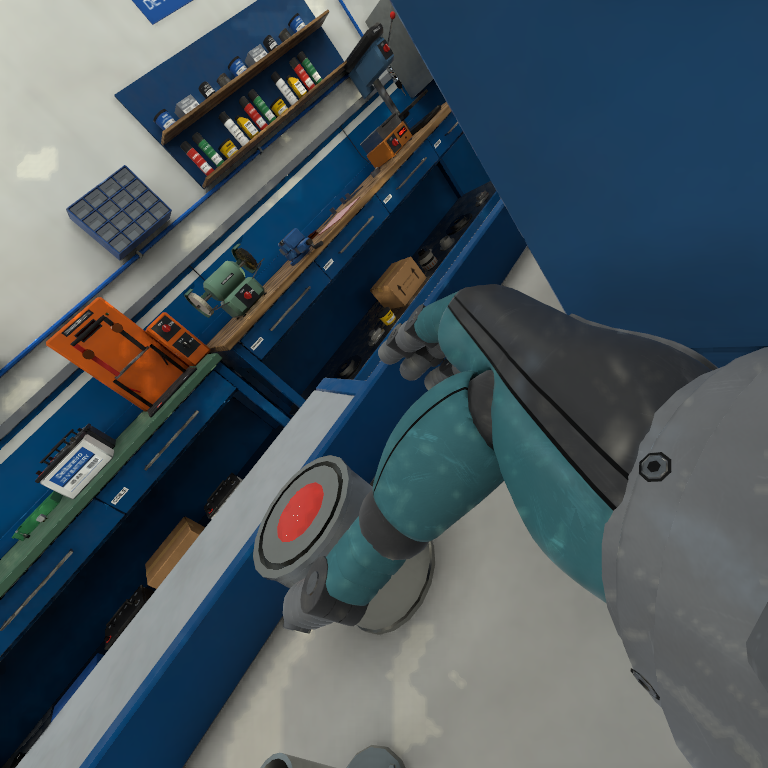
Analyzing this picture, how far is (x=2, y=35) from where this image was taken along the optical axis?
6.340 feet

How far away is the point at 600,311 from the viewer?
25.9cm

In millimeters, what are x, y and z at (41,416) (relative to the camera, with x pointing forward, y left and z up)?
(2081, 1875, -178)

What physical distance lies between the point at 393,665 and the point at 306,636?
99 millimetres

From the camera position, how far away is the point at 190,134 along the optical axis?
2.402 metres

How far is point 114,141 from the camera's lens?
220.4 cm

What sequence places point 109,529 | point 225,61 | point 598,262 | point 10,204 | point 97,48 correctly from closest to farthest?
point 598,262
point 109,529
point 10,204
point 97,48
point 225,61

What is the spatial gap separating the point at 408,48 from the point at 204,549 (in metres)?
3.864

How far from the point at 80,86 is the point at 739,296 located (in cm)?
311.9

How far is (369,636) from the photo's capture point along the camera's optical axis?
28.0 cm

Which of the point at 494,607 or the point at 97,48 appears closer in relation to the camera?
the point at 494,607

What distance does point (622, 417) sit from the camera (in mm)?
58

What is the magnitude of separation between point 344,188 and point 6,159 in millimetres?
1975

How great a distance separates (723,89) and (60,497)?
2.758 meters

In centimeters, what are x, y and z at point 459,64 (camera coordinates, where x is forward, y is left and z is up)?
(18.8, -3.7, 15.8)

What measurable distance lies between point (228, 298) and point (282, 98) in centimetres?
167.8

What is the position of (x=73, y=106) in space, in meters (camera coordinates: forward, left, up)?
(2.097, 1.713, 1.531)

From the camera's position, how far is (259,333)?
2045 mm

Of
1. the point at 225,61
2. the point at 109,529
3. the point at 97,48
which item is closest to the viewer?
the point at 109,529

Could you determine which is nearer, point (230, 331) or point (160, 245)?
point (230, 331)

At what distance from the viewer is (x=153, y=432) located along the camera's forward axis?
177.7 centimetres

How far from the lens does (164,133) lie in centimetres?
220.5

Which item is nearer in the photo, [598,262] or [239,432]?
[598,262]
